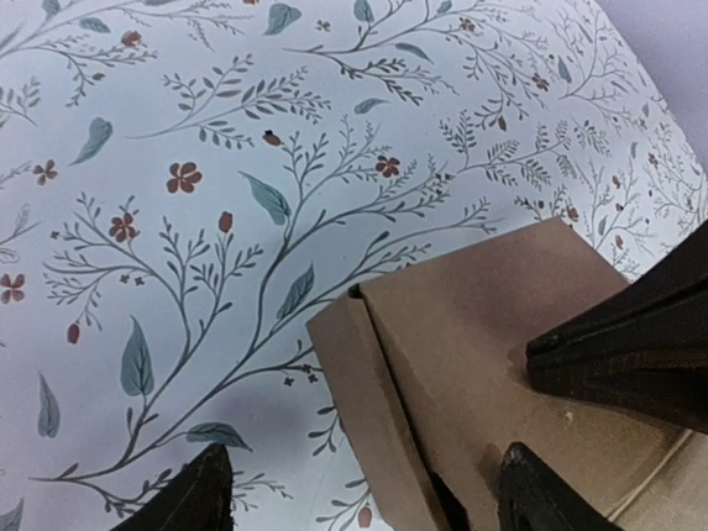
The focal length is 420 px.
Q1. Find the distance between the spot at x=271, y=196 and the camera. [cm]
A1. Around 19.2 cm.

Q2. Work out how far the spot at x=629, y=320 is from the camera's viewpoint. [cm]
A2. Looks like 8.9 cm.

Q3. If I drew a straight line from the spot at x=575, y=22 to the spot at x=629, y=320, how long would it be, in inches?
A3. Roughly 16.7 in.

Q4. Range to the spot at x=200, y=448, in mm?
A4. Depth: 154 mm.

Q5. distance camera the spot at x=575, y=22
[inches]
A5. Its depth is about 14.2 in.

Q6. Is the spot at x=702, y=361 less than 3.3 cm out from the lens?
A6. no

